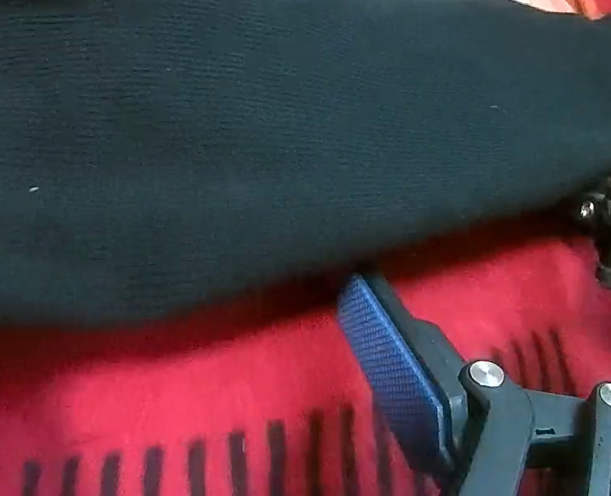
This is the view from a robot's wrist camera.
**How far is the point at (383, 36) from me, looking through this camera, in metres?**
approx. 0.159m

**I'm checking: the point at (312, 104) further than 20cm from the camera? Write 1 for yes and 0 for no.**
0

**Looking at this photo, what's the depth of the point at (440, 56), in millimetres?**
approx. 164mm

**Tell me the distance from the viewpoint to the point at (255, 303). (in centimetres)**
approx. 12.1cm

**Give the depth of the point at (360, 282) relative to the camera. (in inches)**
approx. 4.5in

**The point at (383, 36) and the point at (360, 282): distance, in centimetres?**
approx. 9.0cm

